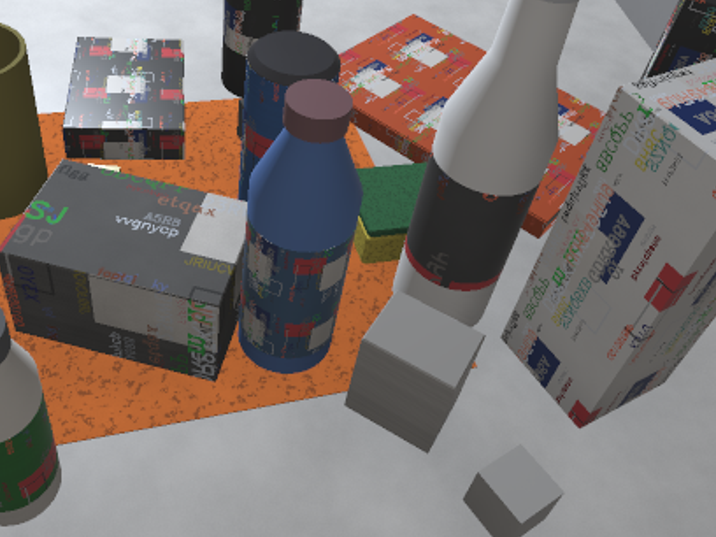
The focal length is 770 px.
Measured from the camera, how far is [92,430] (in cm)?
39.6

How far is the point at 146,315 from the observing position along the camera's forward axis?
0.394 m

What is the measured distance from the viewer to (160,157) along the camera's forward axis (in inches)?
21.25

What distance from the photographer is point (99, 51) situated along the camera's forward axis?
0.572m

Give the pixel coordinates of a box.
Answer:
(128, 269)

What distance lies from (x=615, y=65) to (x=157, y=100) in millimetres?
432

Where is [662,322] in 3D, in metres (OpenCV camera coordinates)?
(0.146, 0.025, 0.385)

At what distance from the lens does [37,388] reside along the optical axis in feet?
1.031

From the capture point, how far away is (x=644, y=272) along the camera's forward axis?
0.370 meters

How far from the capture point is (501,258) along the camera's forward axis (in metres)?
0.438

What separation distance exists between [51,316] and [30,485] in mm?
101

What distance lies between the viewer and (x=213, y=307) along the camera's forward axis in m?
0.380

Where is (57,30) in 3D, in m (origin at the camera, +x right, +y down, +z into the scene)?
(-0.259, -0.204, 0.633)
